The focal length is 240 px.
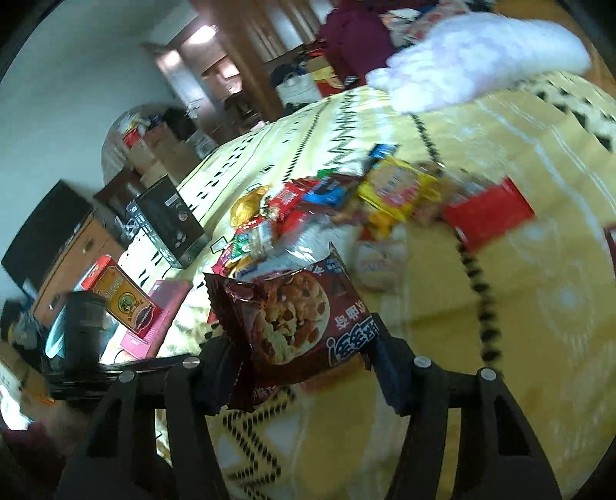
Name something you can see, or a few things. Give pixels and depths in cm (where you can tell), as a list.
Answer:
- clear tub (58, 335)
- pink flat box (161, 319): 35.7 cm
- white pillow (474, 58)
- dark red cookie packet (297, 312): 8.9 cm
- black box (169, 223): 42.2 cm
- red-and-orange box (119, 300): 29.8 cm

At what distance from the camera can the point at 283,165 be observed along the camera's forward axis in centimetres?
59.9

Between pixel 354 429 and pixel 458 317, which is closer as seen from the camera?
pixel 354 429

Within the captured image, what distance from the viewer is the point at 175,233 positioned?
0.435 m

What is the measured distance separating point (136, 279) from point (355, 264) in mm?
627

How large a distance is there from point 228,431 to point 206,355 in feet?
0.558

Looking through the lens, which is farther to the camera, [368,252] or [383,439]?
[368,252]

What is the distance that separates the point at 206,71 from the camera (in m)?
2.888

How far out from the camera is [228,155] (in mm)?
1008

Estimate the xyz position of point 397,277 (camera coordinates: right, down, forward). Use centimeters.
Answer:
(9.0, 2.2, 22.4)

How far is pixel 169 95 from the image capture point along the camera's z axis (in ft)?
6.394

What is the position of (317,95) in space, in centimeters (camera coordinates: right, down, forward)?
(7.7, -119.1, 145.7)

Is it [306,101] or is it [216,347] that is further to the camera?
[306,101]

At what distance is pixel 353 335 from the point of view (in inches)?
3.60

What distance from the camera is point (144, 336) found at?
1.101 feet

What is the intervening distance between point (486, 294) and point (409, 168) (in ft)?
0.582

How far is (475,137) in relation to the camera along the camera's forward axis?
1.012 ft

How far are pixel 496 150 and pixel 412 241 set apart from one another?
241mm
